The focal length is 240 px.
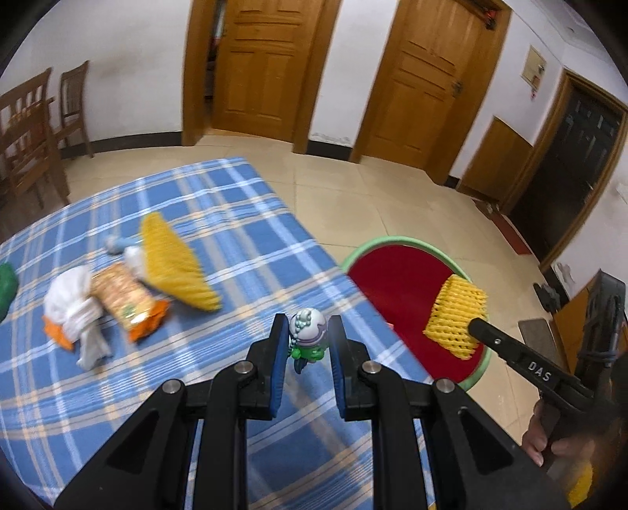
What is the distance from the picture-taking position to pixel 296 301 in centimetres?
22.7

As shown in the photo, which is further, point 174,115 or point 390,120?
point 390,120

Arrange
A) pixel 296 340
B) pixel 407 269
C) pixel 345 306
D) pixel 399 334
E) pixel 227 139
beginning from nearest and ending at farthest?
pixel 296 340 < pixel 345 306 < pixel 407 269 < pixel 399 334 < pixel 227 139

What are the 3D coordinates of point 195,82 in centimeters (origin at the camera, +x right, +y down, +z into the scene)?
(-84.8, -129.3, 126.2)

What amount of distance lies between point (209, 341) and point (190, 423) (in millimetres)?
129

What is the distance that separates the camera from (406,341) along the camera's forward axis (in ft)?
1.553

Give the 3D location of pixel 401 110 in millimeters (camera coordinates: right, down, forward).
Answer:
(769, -1275, 1669)

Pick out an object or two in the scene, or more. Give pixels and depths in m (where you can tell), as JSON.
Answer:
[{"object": "plaid tablecloth", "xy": [243, 219], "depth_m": 0.291}, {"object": "snack packet", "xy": [127, 300], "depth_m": 0.164}, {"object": "red bin", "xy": [391, 275], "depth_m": 0.405}, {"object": "white tissue wad", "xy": [75, 306]}, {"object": "long yellow foam net", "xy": [174, 264]}, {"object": "pale blue scrap", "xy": [116, 244], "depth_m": 0.206}]

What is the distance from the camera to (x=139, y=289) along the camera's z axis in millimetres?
176

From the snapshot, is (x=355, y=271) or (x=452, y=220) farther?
(x=452, y=220)

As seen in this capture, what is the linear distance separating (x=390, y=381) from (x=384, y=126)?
2.181m

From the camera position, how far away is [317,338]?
11.4 centimetres

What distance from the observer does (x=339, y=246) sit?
1.130m

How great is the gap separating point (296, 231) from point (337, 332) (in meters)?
0.204

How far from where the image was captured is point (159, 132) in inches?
56.97

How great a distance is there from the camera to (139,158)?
1386 millimetres

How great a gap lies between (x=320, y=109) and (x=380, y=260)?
1.551m

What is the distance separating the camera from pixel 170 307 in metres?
0.193
